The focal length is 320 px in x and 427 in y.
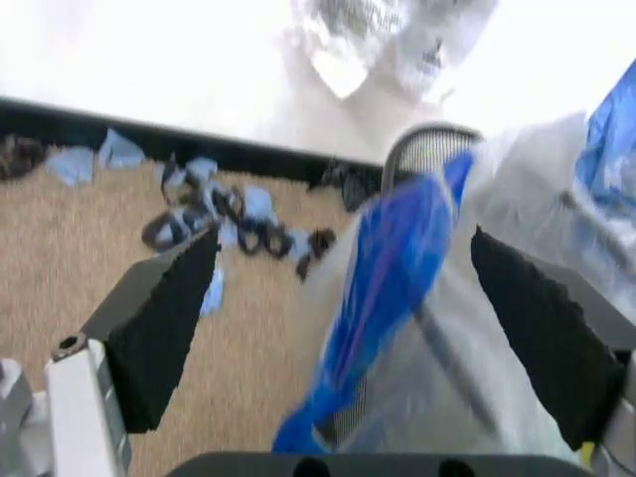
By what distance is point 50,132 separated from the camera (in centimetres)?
46.2

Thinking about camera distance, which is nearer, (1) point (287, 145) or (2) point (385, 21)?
(2) point (385, 21)

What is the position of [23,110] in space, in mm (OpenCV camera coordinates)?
(-405, -132, 442)

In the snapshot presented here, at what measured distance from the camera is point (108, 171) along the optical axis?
0.48m

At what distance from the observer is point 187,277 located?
0.331 ft

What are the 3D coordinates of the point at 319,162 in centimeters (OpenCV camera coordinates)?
(0.6, -10.4, 59.1)

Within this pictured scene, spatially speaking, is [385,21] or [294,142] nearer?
[385,21]

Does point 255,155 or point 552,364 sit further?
point 255,155

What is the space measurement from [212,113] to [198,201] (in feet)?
0.34

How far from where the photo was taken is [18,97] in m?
0.43

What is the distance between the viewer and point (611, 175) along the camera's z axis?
2.479ft

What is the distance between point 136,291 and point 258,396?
1.123ft

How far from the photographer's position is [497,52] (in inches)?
20.90

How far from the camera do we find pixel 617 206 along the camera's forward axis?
2.401 feet

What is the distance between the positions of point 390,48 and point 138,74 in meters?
0.34

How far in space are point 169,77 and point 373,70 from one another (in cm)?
28.5

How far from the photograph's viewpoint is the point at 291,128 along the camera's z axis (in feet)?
1.79

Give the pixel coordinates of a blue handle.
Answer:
(390, 284)
